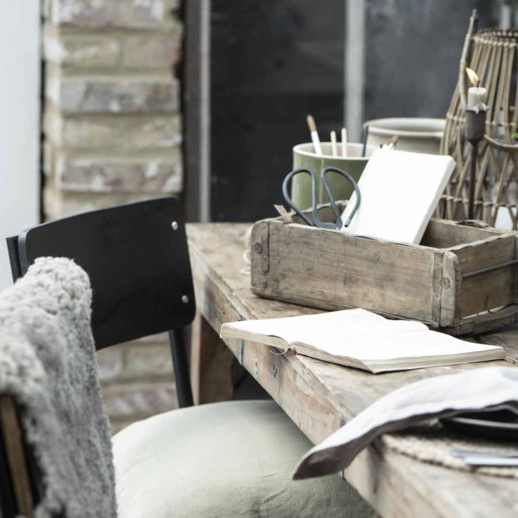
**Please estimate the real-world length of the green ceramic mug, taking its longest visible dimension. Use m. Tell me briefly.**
Looks like 0.12 metres.

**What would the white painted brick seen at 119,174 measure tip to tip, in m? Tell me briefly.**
Estimated 0.21 metres.

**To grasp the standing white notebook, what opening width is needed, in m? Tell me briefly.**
Roughly 0.10 metres.

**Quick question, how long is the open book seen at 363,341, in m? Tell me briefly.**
around 0.30 metres

